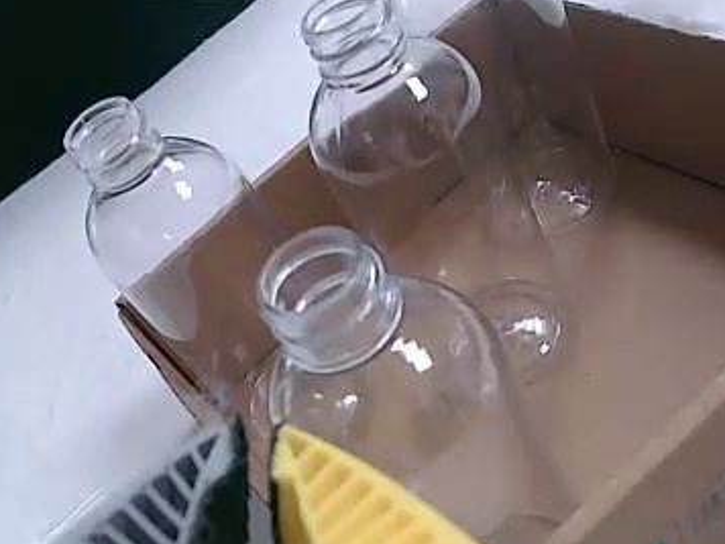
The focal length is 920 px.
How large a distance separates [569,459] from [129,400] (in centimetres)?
16.3

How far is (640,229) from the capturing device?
0.292 meters

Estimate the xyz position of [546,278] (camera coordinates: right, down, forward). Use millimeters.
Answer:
(58, 2, 293)

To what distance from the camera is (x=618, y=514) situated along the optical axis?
0.173 m

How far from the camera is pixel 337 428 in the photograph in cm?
15.9

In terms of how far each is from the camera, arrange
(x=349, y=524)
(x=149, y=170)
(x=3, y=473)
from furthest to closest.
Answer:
1. (x=3, y=473)
2. (x=149, y=170)
3. (x=349, y=524)

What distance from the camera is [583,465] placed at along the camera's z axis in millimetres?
247

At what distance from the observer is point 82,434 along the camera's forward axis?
1.082ft

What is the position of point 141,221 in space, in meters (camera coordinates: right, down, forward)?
(-0.057, -0.013, 0.233)

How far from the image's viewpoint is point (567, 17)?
295mm

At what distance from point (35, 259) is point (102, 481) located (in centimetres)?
15.7

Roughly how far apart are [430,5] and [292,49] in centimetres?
21.0

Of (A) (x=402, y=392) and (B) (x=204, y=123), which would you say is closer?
(A) (x=402, y=392)

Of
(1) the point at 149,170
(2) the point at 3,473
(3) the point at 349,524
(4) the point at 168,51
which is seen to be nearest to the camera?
(3) the point at 349,524

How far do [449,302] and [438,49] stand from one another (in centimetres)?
8.2

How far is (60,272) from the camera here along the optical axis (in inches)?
16.18

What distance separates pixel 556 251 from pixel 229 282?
10.7 cm

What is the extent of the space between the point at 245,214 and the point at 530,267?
0.317 ft

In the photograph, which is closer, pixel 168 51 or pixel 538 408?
pixel 538 408

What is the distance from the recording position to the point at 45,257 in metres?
0.426

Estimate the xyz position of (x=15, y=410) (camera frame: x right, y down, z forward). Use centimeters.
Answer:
(-13.8, 5.5, 35.8)

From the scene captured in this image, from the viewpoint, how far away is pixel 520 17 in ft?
0.866

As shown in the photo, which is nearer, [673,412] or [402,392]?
[402,392]
